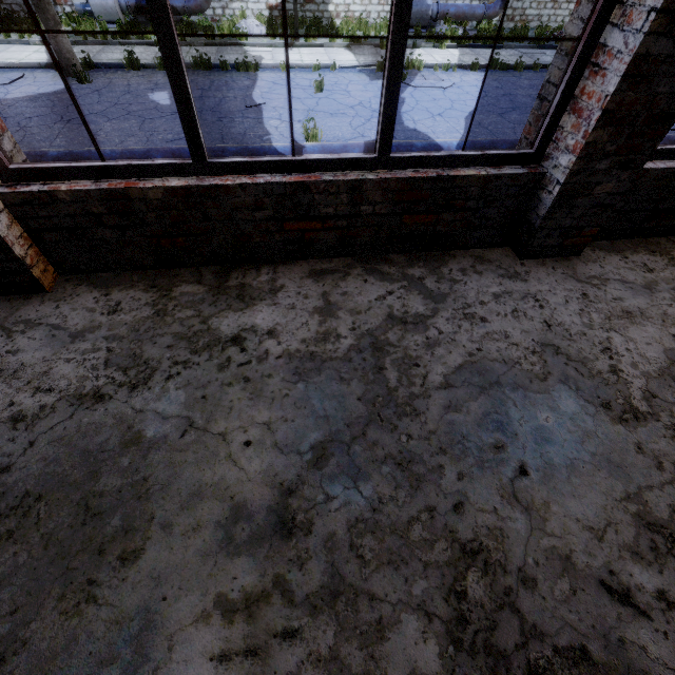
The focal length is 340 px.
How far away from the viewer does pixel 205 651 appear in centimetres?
136

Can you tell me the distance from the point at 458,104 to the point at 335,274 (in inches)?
373

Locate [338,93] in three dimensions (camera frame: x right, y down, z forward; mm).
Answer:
(15, -7025, 9711)

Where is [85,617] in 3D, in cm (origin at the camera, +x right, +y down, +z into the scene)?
(-105, 117, 141)

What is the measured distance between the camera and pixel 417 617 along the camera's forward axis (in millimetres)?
1445

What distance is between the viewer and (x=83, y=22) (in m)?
13.2

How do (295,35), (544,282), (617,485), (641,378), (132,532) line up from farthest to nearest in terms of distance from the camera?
(295,35) → (544,282) → (641,378) → (617,485) → (132,532)

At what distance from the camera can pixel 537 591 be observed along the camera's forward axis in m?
1.52

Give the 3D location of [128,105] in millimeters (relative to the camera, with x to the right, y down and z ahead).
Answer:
(-5287, -5847, 8523)

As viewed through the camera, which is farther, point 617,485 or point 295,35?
point 295,35

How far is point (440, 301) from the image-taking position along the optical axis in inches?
106

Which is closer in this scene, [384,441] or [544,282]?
[384,441]

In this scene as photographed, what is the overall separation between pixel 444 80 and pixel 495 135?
4.46 m

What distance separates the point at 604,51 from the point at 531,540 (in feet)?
9.49

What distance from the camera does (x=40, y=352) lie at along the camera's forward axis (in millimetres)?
2244

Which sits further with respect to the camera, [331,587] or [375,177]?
[375,177]

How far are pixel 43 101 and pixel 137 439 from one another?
36.8ft

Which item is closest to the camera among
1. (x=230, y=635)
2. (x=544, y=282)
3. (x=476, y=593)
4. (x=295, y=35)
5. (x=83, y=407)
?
(x=230, y=635)

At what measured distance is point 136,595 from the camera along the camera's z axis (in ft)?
4.79

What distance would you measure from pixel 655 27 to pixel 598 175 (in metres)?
0.84

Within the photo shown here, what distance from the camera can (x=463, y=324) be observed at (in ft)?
8.30

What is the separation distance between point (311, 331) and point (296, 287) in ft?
1.60

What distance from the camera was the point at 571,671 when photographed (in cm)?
135
